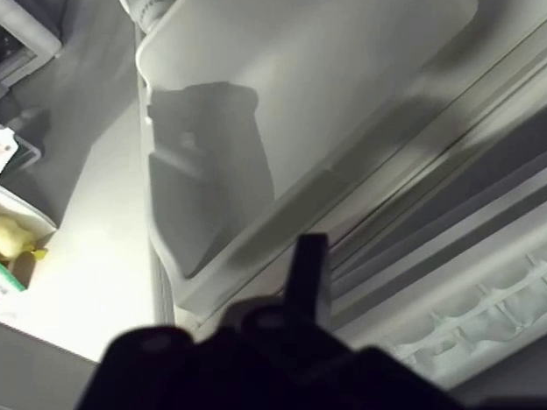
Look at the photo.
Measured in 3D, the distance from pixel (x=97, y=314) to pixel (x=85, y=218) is 17 cm.
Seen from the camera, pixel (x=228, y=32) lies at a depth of 77 cm.
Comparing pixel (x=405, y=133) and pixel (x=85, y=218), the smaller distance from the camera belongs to pixel (x=405, y=133).
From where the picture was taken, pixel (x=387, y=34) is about 66 cm away.
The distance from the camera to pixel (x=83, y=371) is 59 cm.
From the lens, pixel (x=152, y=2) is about 83 cm away.
